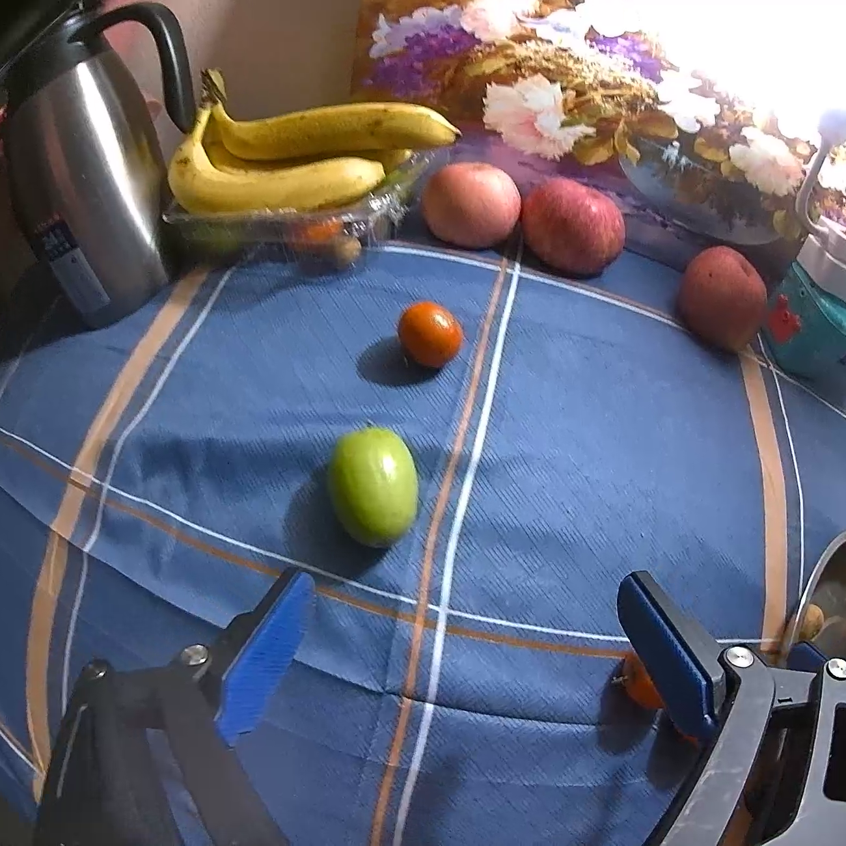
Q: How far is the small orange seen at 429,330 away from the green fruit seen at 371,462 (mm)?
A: Around 80 millimetres, point to point.
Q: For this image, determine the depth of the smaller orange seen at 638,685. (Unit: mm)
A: Maybe 142 millimetres.
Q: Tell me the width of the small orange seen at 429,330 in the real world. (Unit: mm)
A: Roughly 36 millimetres.
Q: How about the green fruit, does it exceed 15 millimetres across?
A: yes
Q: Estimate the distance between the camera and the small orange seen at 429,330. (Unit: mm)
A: It's roughly 196 millimetres from the lens.
